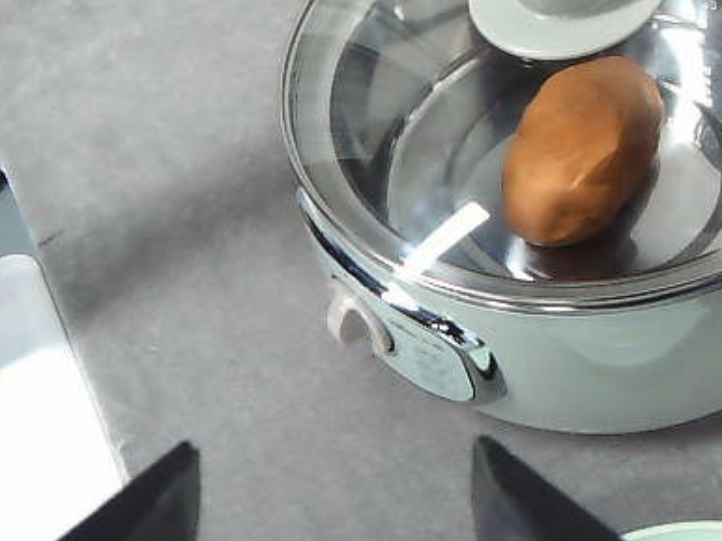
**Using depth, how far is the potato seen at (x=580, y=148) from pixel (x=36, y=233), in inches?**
14.4

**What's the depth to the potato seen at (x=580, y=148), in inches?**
13.9

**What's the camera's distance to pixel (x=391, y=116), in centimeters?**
43.6

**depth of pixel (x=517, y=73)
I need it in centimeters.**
45.4

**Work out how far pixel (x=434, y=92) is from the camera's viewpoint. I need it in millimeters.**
455

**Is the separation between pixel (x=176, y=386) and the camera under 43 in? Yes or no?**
yes

